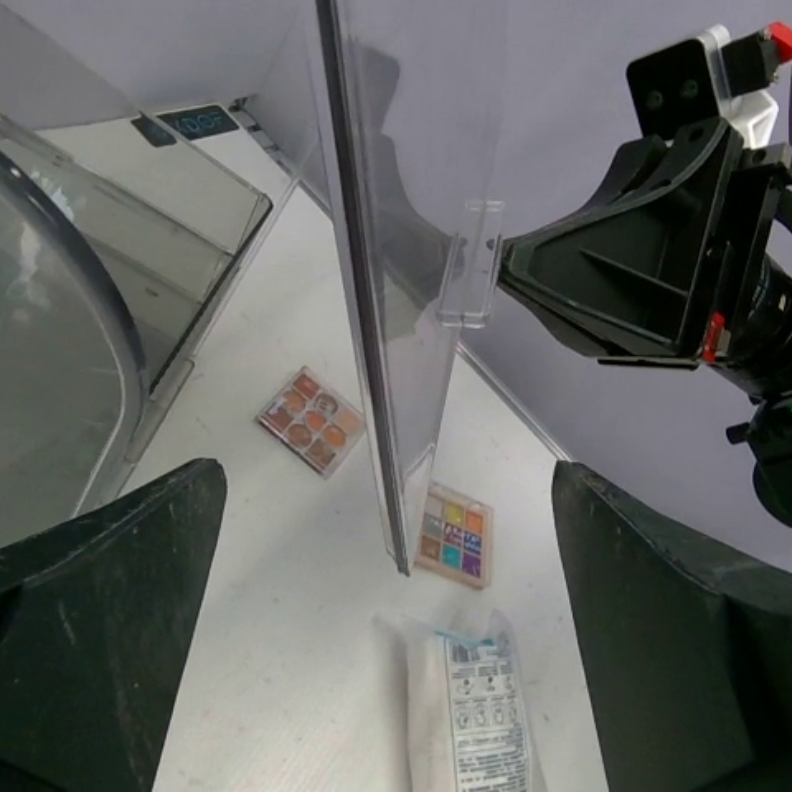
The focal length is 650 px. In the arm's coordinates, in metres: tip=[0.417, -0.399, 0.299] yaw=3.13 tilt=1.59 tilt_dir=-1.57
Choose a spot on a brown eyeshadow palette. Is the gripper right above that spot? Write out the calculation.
Brown eyeshadow palette: at (309, 416)
Going straight down, the gripper lands at: (109, 732)
Gap right in the picture: about 0.076 m
Gap up in the picture: about 0.232 m
Picture right, in the arm's axes = (cos(yaw), sin(yaw)) = (cos(3.13), sin(3.13)) = (-1.000, 0.012)
Picture up, in the arm's axes = (-sin(yaw), cos(yaw)) = (-0.012, -1.000)
Move = gap right * picture right + gap up * picture up = 0.076 * (-1.000, 0.012) + 0.232 * (-0.012, -1.000) = (-0.079, -0.231) m
Target = tip + move = (0.417, -0.399) + (-0.079, -0.231) = (0.338, -0.630) m
Length of the move = sqrt((-0.079)^2 + (-0.231)^2) = 0.244 m
Lined up (within 0.02 m)? 0.244 >= 0.02, so no
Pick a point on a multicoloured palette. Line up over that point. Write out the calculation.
Multicoloured palette: at (456, 548)
Going straight down, the gripper lands at: (109, 732)
Gap right in the picture: about 0.216 m
Gap up in the picture: about 0.164 m
Picture right, in the arm's axes = (cos(yaw), sin(yaw)) = (cos(3.13), sin(3.13)) = (-1.000, 0.012)
Picture up, in the arm's axes = (-sin(yaw), cos(yaw)) = (-0.012, -1.000)
Move = gap right * picture right + gap up * picture up = 0.216 * (-1.000, 0.012) + 0.164 * (-0.012, -1.000) = (-0.218, -0.161) m
Target = tip + move = (0.417, -0.399) + (-0.218, -0.161) = (0.199, -0.560) m
Length of the move = sqrt((-0.218)^2 + (-0.161)^2) = 0.271 m
Lined up to begin with (within 0.02 m)? 0.271 >= 0.02, so no
